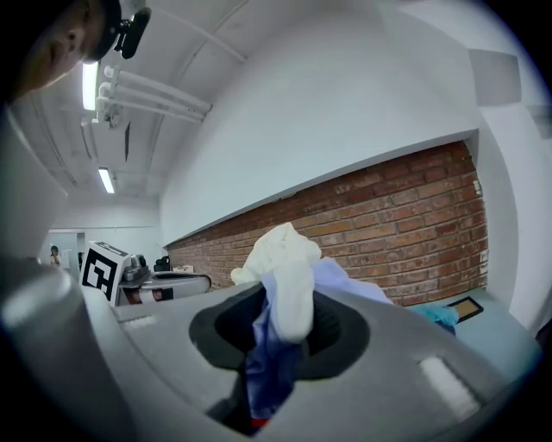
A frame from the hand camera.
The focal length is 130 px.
For the point at (213, 212) versus the point at (269, 168), closer to the camera is the point at (269, 168).
The depth of the point at (274, 170) is 64.7 cm.
In camera coordinates, the point at (204, 138) has a depth of 120.8 cm.
Measured point to point, the point at (191, 132) and the point at (204, 138) are 71.0 cm apart.
The estimated distance from the point at (358, 188) to the point at (213, 212) is 104.0 cm.
Along the camera's viewing axis, the point at (358, 188) is 54.2 cm out.
